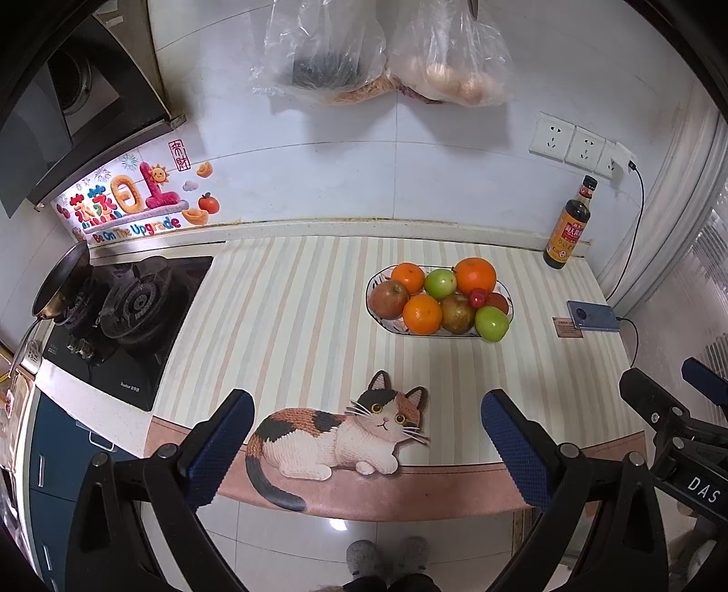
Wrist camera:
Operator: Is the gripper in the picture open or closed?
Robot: The gripper is open.
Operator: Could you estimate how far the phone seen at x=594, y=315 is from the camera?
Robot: roughly 482 mm
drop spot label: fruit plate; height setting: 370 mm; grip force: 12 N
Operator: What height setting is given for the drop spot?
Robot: 370 mm
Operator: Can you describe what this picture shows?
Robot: A robot's grippers face a kitchen counter with a striped cover, holding a plate of mixed fruit, a dark bottle, a phone and a flat cat figure, with a gas stove on the left.
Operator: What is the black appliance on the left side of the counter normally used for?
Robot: It is a gas stove, used for cooking food.
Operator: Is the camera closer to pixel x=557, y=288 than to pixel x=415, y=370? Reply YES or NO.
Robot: NO
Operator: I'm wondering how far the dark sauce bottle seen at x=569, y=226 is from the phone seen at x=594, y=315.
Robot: roughly 212 mm
